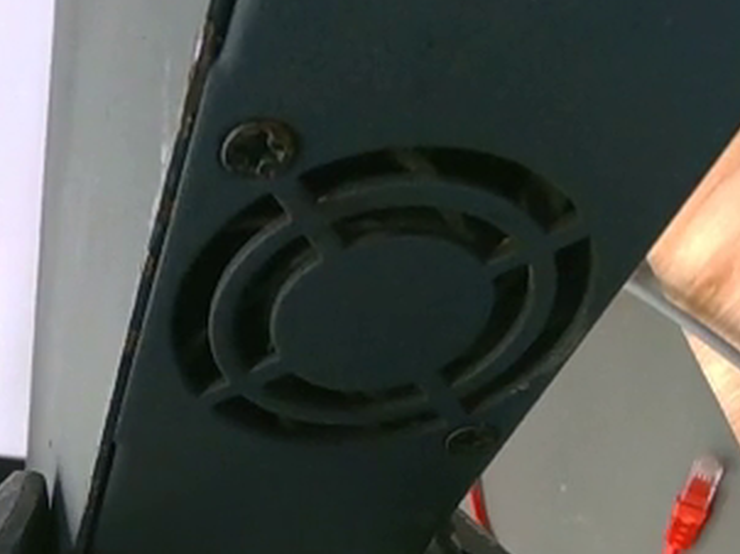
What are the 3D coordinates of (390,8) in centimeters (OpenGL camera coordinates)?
(0.1, 1.7, -6.3)

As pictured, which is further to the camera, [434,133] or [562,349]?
[562,349]

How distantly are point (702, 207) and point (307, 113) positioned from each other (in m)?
0.420

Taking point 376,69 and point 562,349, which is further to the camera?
point 562,349

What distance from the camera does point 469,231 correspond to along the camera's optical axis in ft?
0.265

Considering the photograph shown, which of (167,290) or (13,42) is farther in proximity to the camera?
(13,42)

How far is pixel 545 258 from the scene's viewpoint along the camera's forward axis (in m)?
0.083

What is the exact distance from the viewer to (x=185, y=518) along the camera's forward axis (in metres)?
0.102

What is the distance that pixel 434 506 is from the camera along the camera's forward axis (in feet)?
0.360

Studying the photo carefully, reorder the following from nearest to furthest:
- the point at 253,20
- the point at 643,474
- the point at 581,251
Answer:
the point at 253,20 → the point at 581,251 → the point at 643,474

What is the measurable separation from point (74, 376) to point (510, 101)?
0.243ft

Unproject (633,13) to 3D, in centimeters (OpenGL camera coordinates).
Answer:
(1.7, 1.7, -6.7)

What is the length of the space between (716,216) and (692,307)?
0.136 feet

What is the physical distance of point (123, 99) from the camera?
0.100 meters

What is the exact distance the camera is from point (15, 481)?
127mm

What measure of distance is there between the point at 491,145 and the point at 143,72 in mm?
35

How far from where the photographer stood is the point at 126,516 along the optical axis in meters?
0.099

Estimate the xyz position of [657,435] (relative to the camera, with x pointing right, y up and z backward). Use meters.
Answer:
(0.136, -0.076, -0.471)

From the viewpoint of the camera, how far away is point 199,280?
0.077 meters

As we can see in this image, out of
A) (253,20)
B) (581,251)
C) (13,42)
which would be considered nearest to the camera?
(253,20)

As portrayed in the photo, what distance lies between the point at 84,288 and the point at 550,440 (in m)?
0.459

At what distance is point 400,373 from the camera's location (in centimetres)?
9.0

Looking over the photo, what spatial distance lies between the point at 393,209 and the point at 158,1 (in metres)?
0.028
